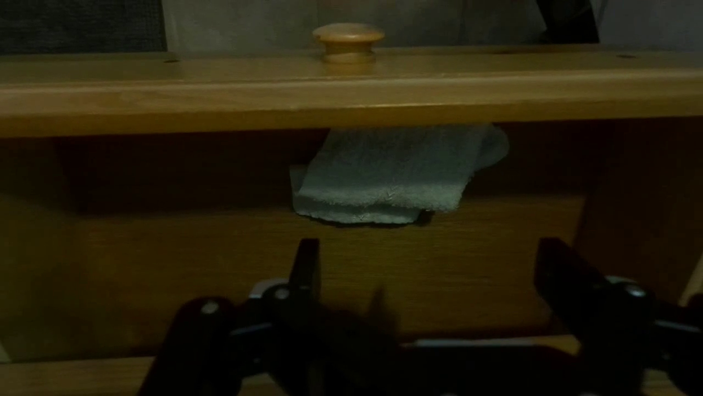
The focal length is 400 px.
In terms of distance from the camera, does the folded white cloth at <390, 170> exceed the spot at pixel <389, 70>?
Yes.
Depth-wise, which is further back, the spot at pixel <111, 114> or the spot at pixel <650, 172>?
Between the spot at pixel <111, 114> and the spot at pixel <650, 172>, the greater distance from the camera belongs to the spot at pixel <650, 172>.
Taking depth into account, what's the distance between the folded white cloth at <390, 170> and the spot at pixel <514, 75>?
The real-world distance between the folded white cloth at <390, 170> and the spot at pixel <514, 75> is approximately 12.8 centimeters.
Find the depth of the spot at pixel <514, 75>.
The spot at pixel <514, 75> is at a depth of 21.4 centimeters.
